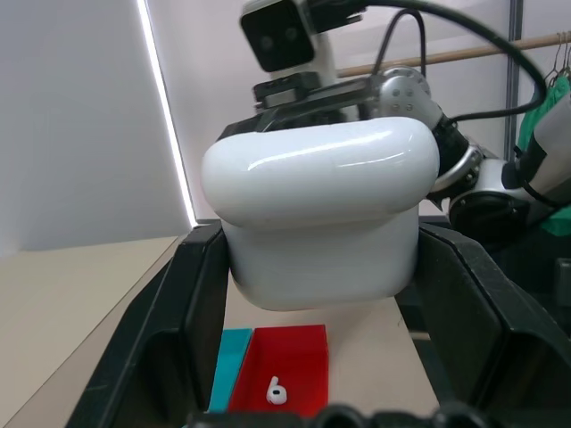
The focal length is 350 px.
### Of the spot at pixel (172,303) and the spot at pixel (404,273), which is a longer way from the camera?
The spot at pixel (404,273)

### What is the Euclidean distance between the spot at pixel (135,330) and the spot at pixel (57,359), in millimetres? A rough figure will do.
429 mm

### Q: distance between the spot at pixel (404,273) and the spot at pixel (172,303), in millimetres? A rough figure will do.
58 mm

### Which is closer: the spot at pixel (423,135), the spot at pixel (437,121)?
The spot at pixel (423,135)

### Depth order question: does the spot at pixel (57,359) come after the spot at pixel (135,330) going away from the camera?
Yep

### how far the spot at pixel (515,168) from the spot at pixel (437,121)
Report lengths in millimetres. A rough figure will do.
88 mm

### Given 700 mm, is the spot at pixel (515,168) nearer the camera than that?
Yep

